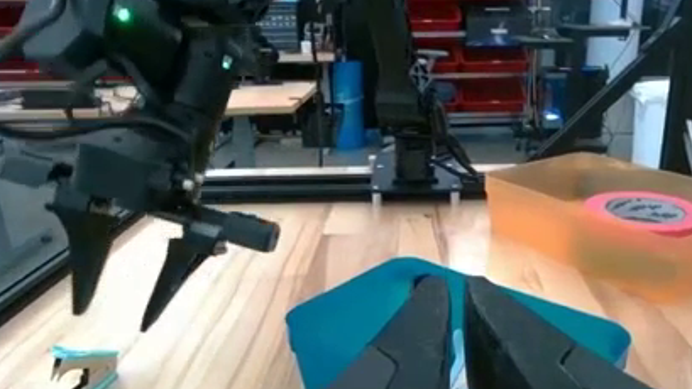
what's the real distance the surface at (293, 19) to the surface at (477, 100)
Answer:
161 centimeters
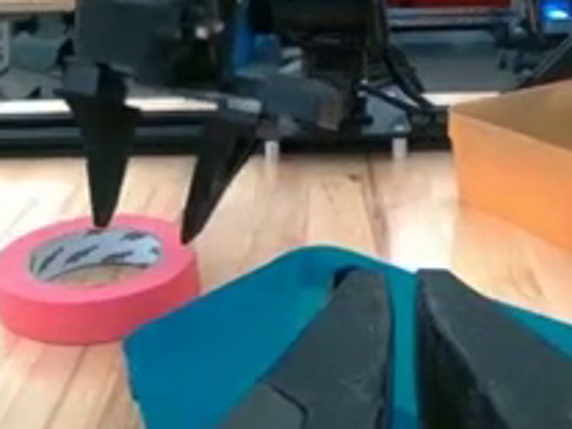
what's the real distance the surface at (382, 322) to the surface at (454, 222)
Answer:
54 centimeters
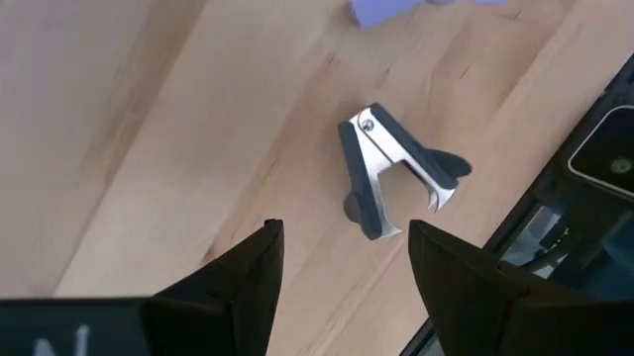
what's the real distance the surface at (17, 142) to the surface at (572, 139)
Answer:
26 centimeters
